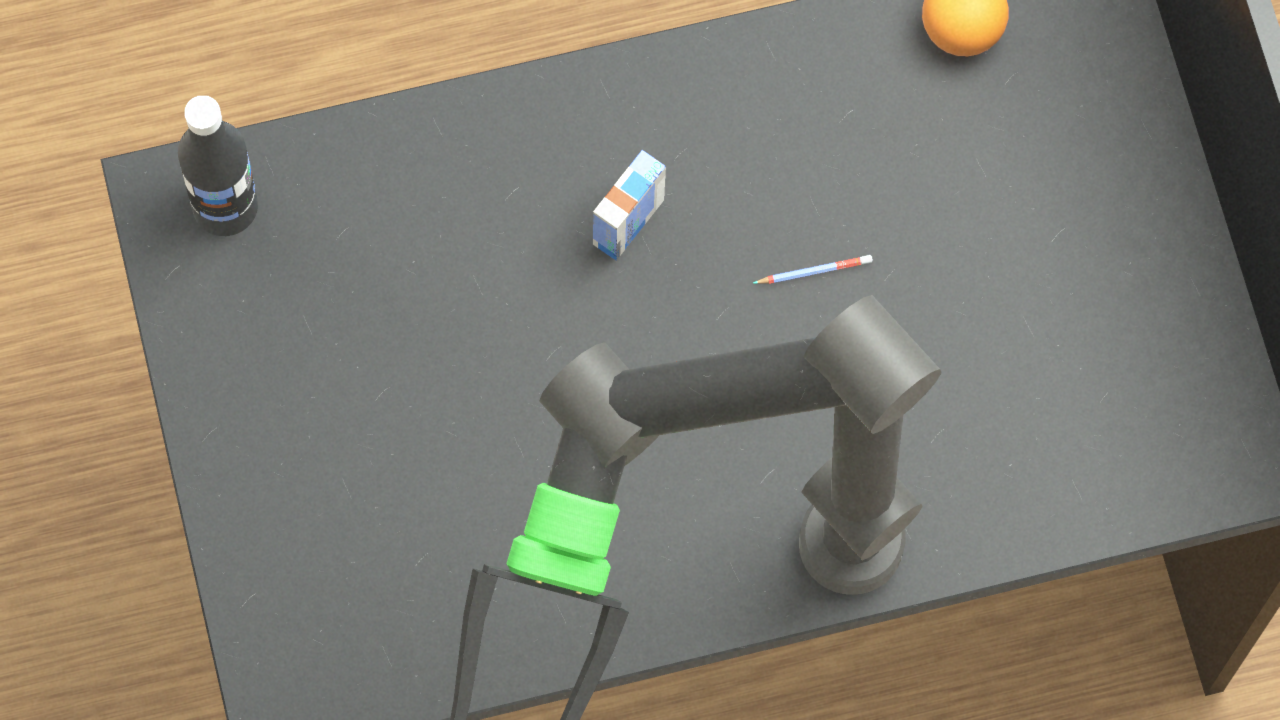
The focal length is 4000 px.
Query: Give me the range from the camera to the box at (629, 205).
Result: The camera is 3.56 meters from the box at (629, 205).
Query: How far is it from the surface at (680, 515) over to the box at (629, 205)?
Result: Estimated: 0.28 meters.
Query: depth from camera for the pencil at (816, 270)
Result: Maybe 3.63 meters.
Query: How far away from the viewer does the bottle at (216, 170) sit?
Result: The depth is 3.49 meters.
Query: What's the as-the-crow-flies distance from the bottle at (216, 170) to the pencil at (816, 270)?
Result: Estimated: 0.55 meters.
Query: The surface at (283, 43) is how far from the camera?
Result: Somewhere near 4.44 meters.
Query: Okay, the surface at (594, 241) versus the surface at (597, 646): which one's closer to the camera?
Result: The surface at (597, 646) sits closer.
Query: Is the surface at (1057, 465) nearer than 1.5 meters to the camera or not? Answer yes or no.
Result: no
